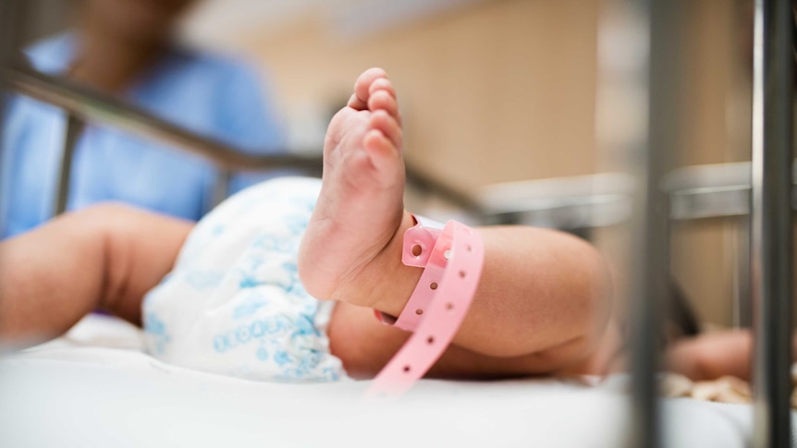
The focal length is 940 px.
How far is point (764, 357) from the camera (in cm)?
30.0
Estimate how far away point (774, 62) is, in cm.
31.6
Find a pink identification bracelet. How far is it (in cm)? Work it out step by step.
Location: (432, 302)
Edges: (395, 396), (461, 224)
Size in pixels = √((461 − 395)² + (396 − 224)²) = 184 px
Actual size ≈ 6.3 cm
Distance from the camera = focal length × actual size / size in pixels = 940 × 6.3 / 184 = 32.2 cm
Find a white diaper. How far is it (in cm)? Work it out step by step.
Location: (245, 292)
Edges: (226, 373), (271, 181)
Size in pixels = √((271 − 226)² + (373 − 181)²) = 197 px
Actual size ≈ 8.0 cm
Distance from the camera = focal length × actual size / size in pixels = 940 × 8.0 / 197 = 38.2 cm
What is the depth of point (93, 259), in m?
0.401
